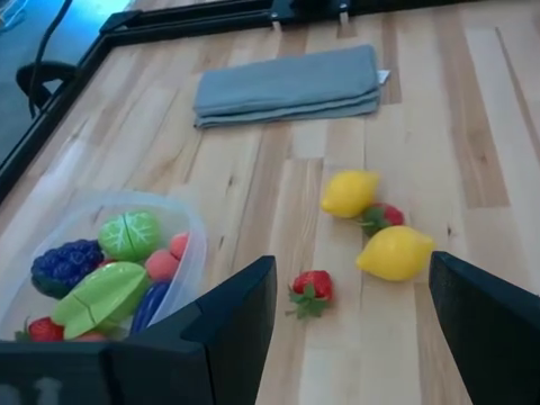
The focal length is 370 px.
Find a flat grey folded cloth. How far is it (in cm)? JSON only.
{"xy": [289, 83], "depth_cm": 47.0}
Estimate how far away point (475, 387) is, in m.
0.082
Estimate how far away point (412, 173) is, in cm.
36.8
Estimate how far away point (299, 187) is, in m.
0.383
